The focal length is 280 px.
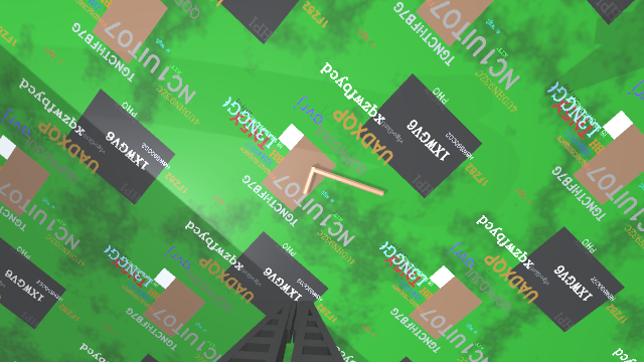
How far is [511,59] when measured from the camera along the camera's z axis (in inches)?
8.16

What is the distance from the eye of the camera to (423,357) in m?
0.26

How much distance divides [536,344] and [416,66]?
264 mm

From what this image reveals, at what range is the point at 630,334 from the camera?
24.4 centimetres

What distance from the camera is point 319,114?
222mm

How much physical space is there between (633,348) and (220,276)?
37.0 centimetres

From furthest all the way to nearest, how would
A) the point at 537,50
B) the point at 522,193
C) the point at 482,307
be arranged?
the point at 482,307 > the point at 522,193 > the point at 537,50

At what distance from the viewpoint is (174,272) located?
256 mm

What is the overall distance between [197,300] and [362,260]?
0.515 feet

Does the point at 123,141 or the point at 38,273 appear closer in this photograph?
the point at 123,141

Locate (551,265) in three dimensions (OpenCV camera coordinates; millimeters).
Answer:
(193, 71, 236)

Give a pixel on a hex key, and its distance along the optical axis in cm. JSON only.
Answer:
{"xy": [339, 179], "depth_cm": 22.7}

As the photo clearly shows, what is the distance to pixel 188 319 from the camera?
0.27 meters

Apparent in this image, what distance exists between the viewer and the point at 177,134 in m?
0.23

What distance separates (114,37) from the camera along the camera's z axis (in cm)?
22.0

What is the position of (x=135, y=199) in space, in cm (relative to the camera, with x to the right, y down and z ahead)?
(-16.3, 1.6, 24.5)

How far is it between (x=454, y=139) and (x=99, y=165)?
29.6 cm

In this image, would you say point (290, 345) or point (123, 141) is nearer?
point (123, 141)
